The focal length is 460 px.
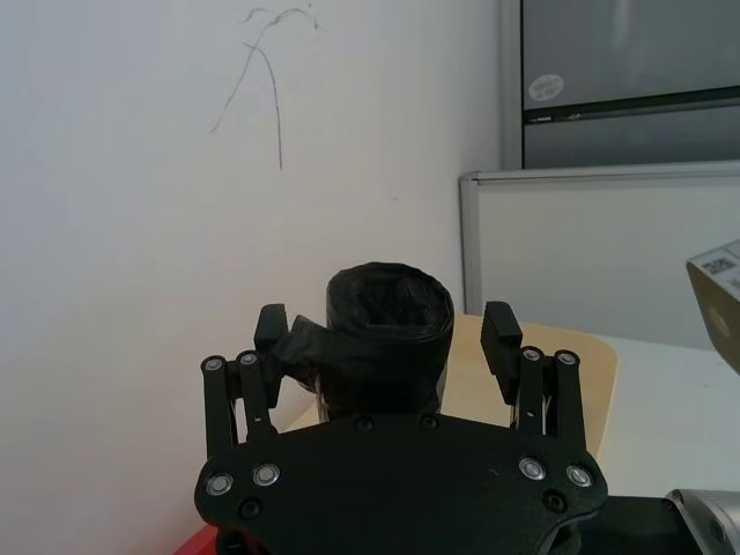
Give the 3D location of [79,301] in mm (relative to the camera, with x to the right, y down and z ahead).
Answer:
(-173, 13, 270)

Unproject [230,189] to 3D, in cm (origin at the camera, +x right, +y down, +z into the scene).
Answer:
(-10.9, -7.1, 35.8)

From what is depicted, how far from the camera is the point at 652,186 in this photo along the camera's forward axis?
1.934ft

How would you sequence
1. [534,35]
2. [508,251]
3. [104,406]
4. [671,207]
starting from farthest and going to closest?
[534,35]
[508,251]
[671,207]
[104,406]

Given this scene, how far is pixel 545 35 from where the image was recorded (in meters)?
0.815

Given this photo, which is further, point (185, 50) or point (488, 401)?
point (488, 401)

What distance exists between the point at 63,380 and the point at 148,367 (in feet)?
0.176

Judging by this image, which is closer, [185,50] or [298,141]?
[185,50]

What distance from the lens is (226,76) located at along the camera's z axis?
1.134 feet

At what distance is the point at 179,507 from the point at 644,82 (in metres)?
0.897

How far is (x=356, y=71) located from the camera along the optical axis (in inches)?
18.91

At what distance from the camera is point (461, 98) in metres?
0.712

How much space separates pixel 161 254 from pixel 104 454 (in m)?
0.136

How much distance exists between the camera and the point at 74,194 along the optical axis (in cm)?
26.3

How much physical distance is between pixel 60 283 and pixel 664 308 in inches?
27.05

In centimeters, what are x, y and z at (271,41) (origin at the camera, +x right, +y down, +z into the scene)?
(-8.2, -19.9, 37.9)

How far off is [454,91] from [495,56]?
21.4 centimetres

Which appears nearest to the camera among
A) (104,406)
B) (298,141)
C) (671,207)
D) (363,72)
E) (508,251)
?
(104,406)

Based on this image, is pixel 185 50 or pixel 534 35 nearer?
pixel 185 50

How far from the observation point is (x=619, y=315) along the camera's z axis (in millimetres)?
647

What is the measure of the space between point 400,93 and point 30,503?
521 mm

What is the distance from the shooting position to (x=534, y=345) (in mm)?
504

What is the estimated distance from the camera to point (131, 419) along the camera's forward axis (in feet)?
1.003
